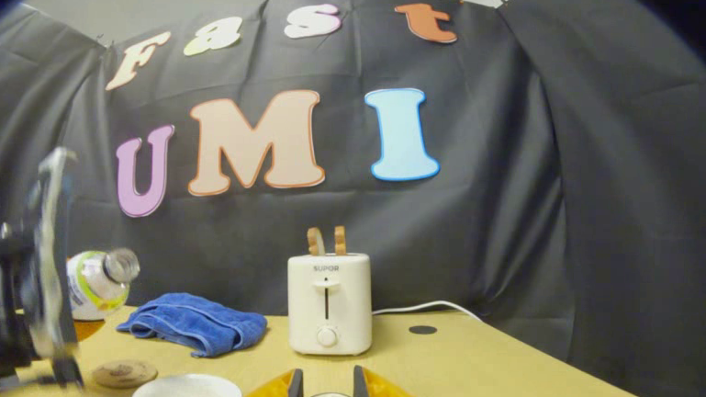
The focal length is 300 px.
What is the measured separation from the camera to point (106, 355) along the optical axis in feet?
0.927

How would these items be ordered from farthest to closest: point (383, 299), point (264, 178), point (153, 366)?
point (264, 178), point (383, 299), point (153, 366)

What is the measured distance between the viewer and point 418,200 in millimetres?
754

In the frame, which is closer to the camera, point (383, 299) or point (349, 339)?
point (349, 339)

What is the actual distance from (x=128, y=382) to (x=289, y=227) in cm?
58.1

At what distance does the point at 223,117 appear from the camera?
0.801 metres

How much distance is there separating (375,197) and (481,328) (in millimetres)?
448

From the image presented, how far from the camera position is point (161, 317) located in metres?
0.411

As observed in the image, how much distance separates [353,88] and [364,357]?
30.71 inches

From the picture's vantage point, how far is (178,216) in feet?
2.520

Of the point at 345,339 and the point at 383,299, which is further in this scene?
the point at 383,299

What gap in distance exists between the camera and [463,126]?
789 mm

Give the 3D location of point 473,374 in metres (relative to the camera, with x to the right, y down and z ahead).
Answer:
(0.168, 0.252, 0.298)

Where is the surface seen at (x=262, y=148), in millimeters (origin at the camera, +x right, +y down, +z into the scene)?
(-248, -166, 785)

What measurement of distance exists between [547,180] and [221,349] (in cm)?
94.3

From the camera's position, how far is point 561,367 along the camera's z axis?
0.877ft

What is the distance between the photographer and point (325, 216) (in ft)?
2.509

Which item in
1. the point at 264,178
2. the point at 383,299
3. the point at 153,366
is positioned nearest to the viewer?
the point at 153,366

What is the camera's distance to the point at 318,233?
553mm

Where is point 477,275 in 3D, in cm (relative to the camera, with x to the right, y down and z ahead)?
(33.8, 21.8, 70.9)

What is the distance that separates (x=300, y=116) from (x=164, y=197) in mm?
497

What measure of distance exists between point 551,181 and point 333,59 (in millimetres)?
777

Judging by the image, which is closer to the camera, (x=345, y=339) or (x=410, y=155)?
(x=345, y=339)
